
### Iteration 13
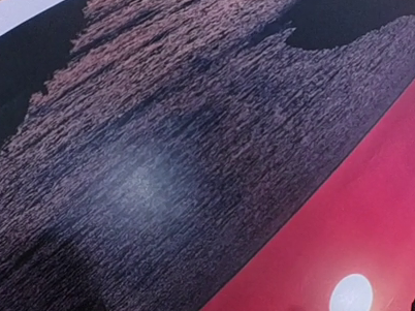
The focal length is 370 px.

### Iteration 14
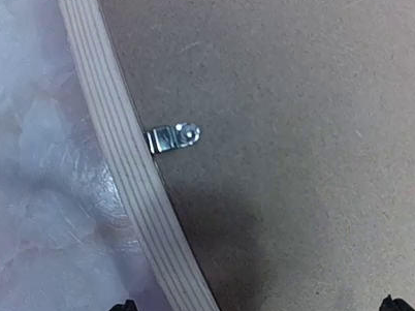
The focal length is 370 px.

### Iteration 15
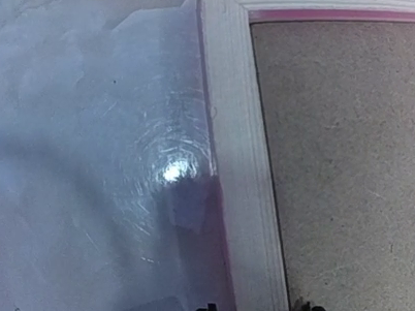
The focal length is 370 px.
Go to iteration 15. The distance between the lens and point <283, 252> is 10.1 cm.
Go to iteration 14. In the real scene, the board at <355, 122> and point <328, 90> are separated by 1.7 cm, point to point.
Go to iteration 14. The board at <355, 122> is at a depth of 13.6 cm.
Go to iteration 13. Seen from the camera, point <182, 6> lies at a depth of 15.7 cm.
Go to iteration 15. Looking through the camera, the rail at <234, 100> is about 9.7 cm away.
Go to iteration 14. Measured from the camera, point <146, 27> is 13.4 cm away.
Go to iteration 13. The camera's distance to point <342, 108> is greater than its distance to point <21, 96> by 4.4 cm.
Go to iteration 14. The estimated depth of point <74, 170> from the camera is 12.9 cm.
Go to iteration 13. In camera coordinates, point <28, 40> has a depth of 13.2 cm.
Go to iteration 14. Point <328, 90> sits 13.7 cm from the camera.
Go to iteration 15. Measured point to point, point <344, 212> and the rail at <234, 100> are 4.7 cm apart.
